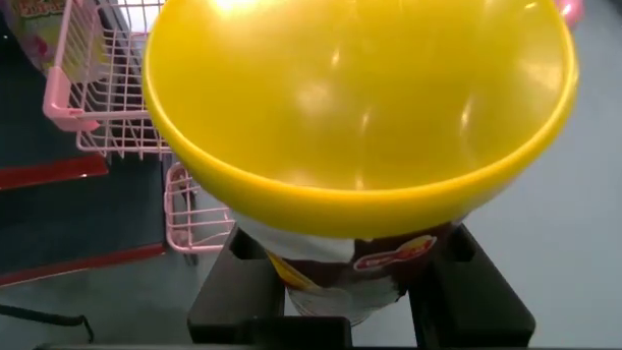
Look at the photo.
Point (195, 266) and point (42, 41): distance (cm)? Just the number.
66
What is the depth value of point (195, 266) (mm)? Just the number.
1001
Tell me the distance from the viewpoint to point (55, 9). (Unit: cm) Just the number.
57
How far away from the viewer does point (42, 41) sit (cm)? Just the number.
59
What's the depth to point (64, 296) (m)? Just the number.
0.93
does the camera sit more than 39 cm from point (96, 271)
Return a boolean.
True
